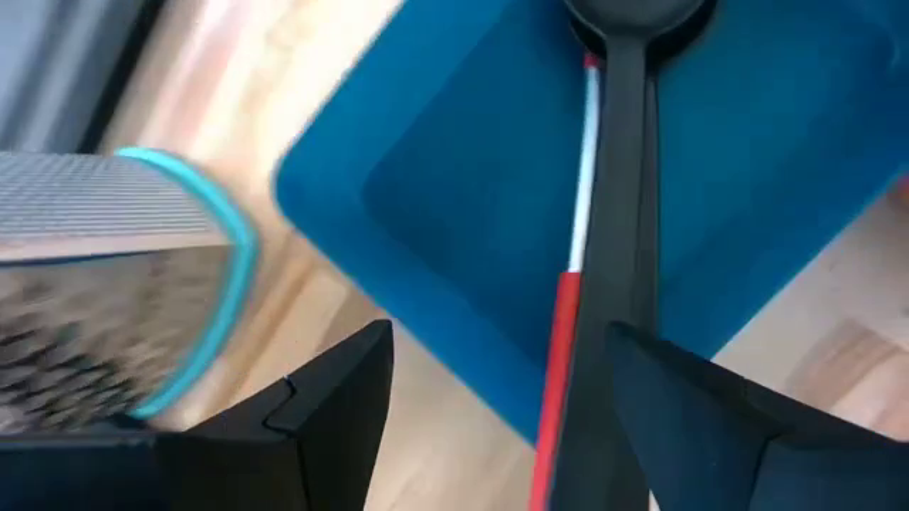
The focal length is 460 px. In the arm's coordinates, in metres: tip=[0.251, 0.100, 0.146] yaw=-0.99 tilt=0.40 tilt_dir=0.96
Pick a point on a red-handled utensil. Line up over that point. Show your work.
Red-handled utensil: at (563, 320)
Where the gripper would land: (518, 300)
Error right in the image ≈ 0.019 m
Error up in the image ≈ -0.003 m
Image right, in the arm's axes = (cos(yaw), sin(yaw)) = (cos(-0.99), sin(-0.99)) = (0.549, -0.836)
Image up, in the arm's axes = (-sin(yaw), cos(yaw)) = (0.836, 0.549)
Move = error right × image right + error up × image up = 0.019 × (0.549, -0.836) + (-0.003) × (0.836, 0.549) = (0.008, -0.018) m
Target = tip + move = (0.251, 0.100) + (0.008, -0.018) = (0.259, 0.082) m
Distance to move = √(0.008² + (-0.018)²) = 0.01970 m
Lined up before moving (within 0.02 m)? 0.01970 < 0.02, so yes
